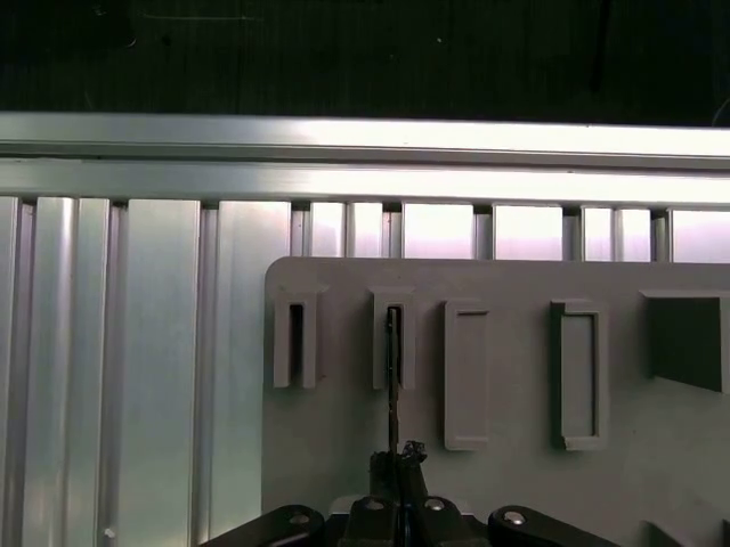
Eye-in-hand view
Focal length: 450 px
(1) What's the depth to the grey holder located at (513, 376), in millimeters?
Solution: approximately 188 millimeters
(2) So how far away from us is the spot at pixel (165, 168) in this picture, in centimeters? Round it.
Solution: approximately 20 centimeters
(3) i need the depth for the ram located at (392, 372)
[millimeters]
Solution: approximately 173 millimeters
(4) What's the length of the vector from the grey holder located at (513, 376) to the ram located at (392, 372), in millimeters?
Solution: approximately 54 millimeters
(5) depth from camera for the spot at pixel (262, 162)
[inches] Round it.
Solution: approximately 8 inches
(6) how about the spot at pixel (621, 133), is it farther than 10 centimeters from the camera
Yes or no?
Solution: yes
